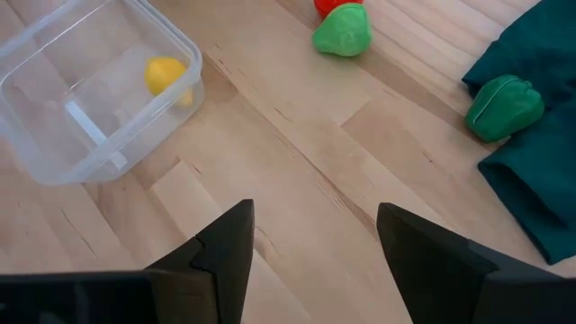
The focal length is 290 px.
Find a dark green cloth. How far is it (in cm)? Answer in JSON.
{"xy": [528, 170], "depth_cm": 23.3}
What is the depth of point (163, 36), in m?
0.285
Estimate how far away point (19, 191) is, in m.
0.304
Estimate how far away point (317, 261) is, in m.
0.254
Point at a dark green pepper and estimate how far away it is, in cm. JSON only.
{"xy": [507, 108], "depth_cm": 24.4}
